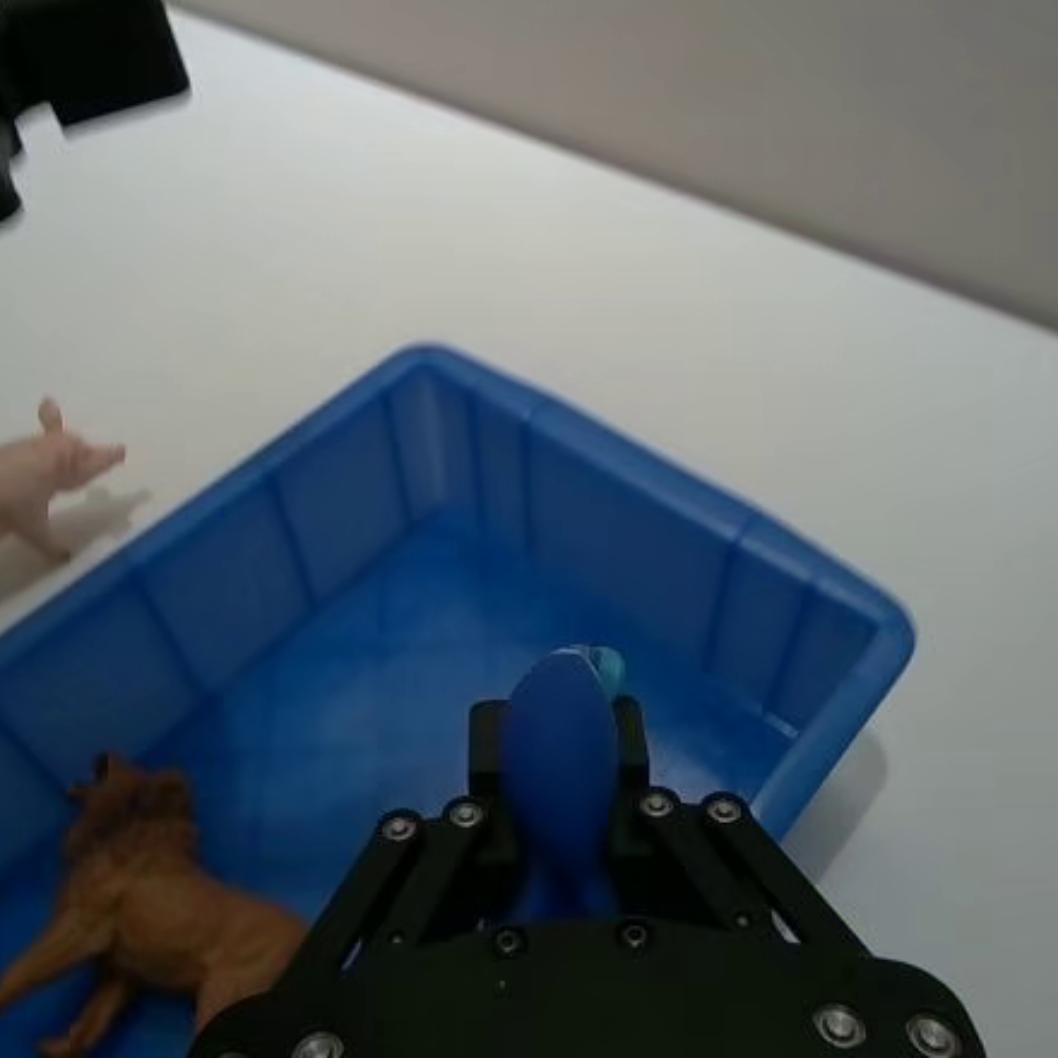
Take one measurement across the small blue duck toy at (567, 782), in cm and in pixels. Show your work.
True size ≈ 1.8 cm
Opposite edges: (506, 780), (614, 785)
Size in the image = √((614 − 506)² + (785 − 780)²) = 108 px
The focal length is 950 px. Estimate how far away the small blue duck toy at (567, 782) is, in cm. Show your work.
Depth = focal length × true size ÷ size in the image = 950 × 1.8 ÷ 108 = 15.8 cm
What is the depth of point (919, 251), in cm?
45.3
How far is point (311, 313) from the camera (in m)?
0.451
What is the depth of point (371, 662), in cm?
31.7
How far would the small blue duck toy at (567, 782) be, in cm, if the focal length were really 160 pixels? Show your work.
Depth = focal length × true size ÷ size in the image = 160 × 1.8 ÷ 108 = 2.7 cm
